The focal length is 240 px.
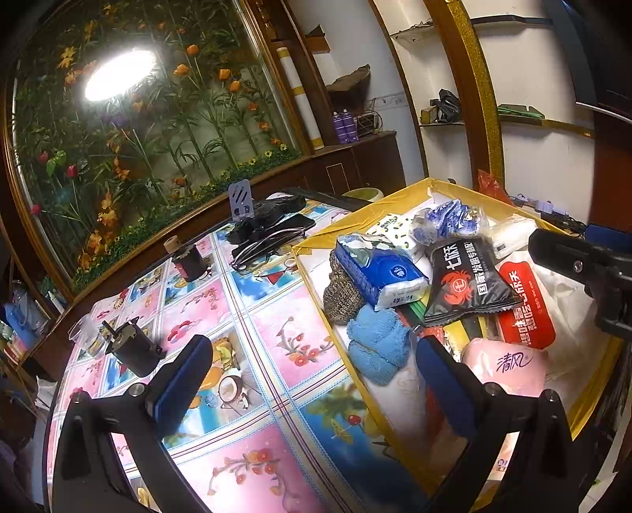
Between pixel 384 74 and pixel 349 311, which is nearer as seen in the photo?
pixel 349 311

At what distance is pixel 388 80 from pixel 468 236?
5.250 ft

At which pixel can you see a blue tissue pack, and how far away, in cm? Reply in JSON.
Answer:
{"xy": [379, 272], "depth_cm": 17.7}

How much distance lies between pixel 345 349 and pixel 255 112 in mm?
1511

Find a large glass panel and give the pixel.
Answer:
[158,130]

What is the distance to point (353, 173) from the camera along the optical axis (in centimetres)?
143.6

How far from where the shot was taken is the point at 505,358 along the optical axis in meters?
0.09

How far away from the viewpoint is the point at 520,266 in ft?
0.46

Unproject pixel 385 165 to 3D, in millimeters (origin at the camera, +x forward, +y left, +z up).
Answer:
(1503, -482, 683)

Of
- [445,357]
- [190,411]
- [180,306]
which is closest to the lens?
[445,357]

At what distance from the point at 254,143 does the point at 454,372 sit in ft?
5.07

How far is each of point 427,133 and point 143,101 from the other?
157.2 cm

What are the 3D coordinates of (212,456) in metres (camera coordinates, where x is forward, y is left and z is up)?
(0.148, 0.089, -0.165)

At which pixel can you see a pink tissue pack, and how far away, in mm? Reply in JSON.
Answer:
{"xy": [509, 366], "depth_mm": 88}

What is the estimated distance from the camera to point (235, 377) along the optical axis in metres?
0.22

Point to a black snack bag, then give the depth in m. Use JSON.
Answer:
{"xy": [466, 283], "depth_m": 0.151}

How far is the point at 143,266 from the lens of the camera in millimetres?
1123

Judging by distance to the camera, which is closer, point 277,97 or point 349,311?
point 349,311

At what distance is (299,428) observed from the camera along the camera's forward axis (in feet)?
0.52

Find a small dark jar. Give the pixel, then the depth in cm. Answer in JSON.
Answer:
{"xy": [189, 263], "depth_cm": 42.8}

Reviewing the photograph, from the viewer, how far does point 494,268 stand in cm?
14.3

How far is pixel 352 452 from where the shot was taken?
131 mm

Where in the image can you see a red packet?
[525,311]
